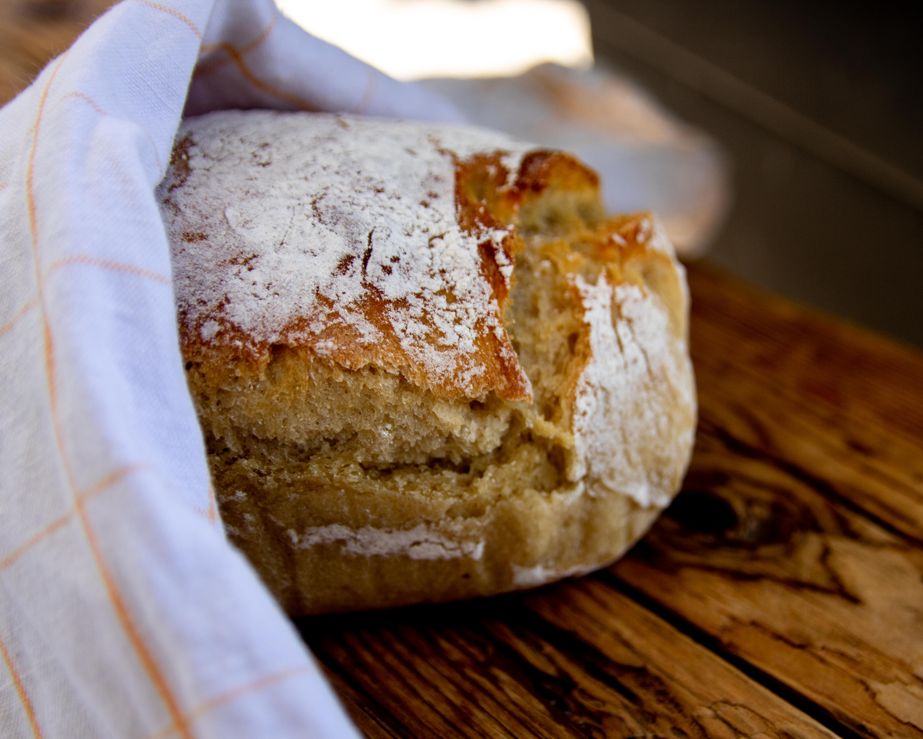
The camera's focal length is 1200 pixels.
> Need depth of the loaf of bread at (421, 355) from the camera. Give it in cm.
32.1 cm
> how far away is pixel (485, 399) from the camera in this shot
Give it in cm.
33.3 cm
> Which one's nearer, pixel (803, 589) or pixel (75, 604)?
pixel (75, 604)
> I'd like the distance from the camera to pixel (512, 380). Give it in cm.
32.9 cm
